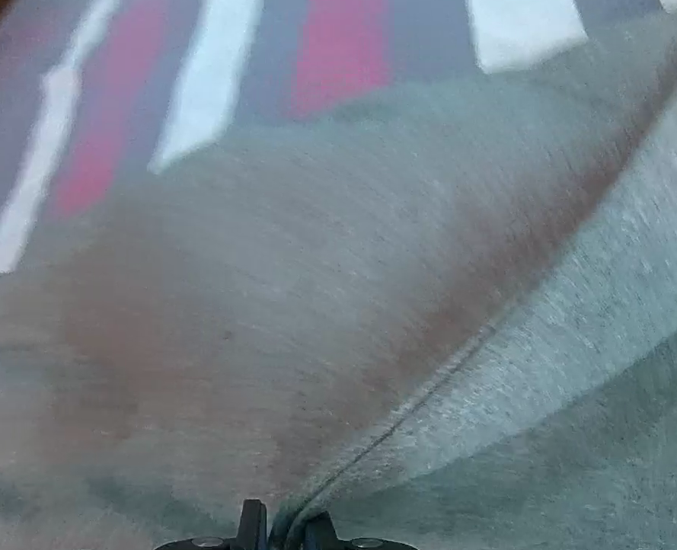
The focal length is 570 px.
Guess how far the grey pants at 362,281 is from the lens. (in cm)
18.7 centimeters.
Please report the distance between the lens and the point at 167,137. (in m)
0.343 meters.
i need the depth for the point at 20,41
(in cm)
65.7 centimeters.
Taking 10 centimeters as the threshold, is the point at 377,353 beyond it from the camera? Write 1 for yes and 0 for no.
1
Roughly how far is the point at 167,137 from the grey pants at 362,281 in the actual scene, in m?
0.215 meters.
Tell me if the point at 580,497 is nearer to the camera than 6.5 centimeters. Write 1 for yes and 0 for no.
0
